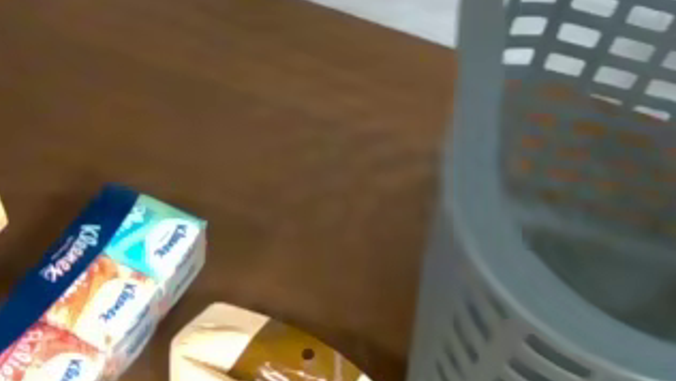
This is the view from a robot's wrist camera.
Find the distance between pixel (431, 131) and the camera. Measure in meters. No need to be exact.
0.62 m
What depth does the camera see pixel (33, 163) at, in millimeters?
535 mm
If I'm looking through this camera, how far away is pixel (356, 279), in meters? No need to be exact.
0.51 m
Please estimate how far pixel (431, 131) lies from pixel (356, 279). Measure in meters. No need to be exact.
0.17 m
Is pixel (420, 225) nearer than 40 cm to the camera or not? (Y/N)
N
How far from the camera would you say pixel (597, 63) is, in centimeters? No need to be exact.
43 cm
